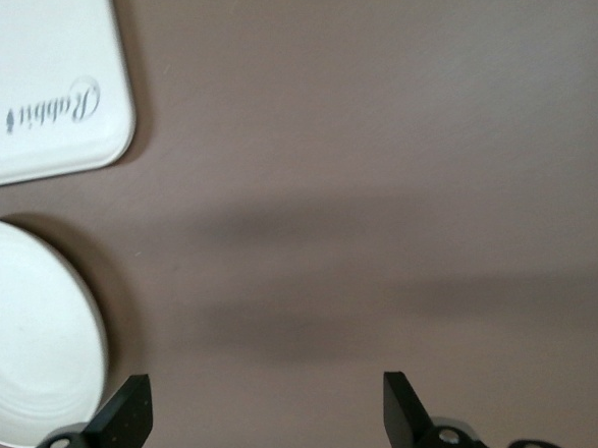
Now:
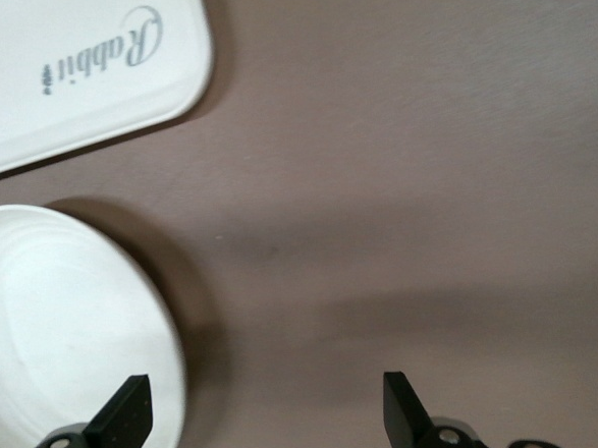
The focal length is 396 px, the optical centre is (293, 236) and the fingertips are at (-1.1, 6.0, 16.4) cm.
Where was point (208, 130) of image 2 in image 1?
[132, 174]
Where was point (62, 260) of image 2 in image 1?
[15, 260]
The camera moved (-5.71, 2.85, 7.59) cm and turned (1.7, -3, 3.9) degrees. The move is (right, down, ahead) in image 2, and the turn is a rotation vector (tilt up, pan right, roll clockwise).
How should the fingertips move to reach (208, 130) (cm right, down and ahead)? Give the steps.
Match in image 1: (132, 174)
Lens distortion: small
With the camera's turn undone = (132, 174) rotated by (-1.7, 3, -3.9) degrees = (153, 197)
Shift in y = 197 - 130 = 67 px
Pixels from centre = 197 - 236 = -39 px
Depth = (focal length × move down - pixels from centre × move ahead) / shift = (396 × 2.85 - (-39) × 7.59) / 67 = (1128.6 - (-296.01)) / 67 = 1424.61 / 67 = 21.3 cm
Right of the camera = (x - centre x) × depth / focal length = (208 - 293) × 21.3 / 396 = -4.6 cm
Down from the camera = (y - centre y) × depth / focal length = (130 - 236) × 21.3 / 396 = -5.7 cm
From the fingertips = (right, down, depth) - fingertips = (-4.6, -5.7, 21.3) - (-1.1, 6.0, 16.4) = (-3.5, -11.7, 4.9) cm
Between the fingers? no
